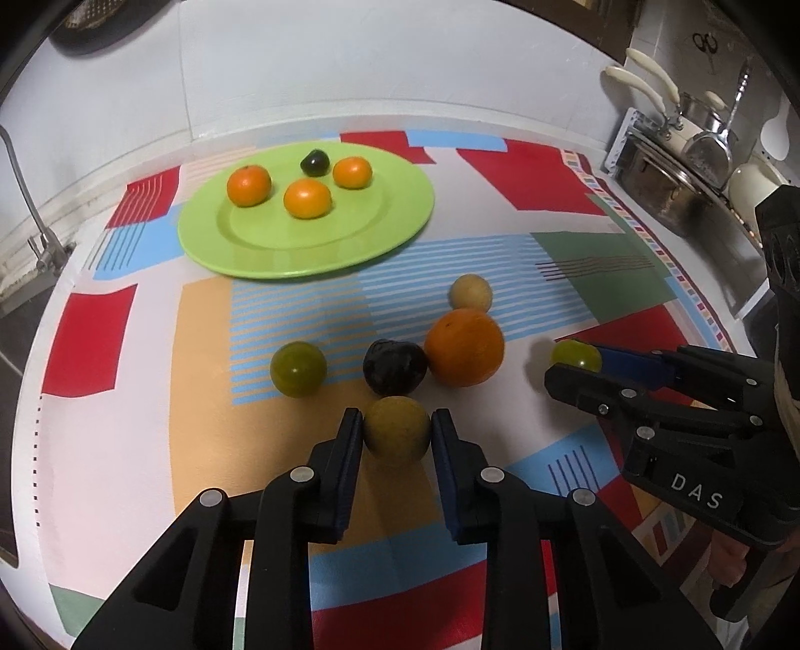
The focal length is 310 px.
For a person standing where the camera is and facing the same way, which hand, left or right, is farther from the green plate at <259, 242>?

right

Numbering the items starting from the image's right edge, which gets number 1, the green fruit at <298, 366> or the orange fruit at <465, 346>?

the orange fruit

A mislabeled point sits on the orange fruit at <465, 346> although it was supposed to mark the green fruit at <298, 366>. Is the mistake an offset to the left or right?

right

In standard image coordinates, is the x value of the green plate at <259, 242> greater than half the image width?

no

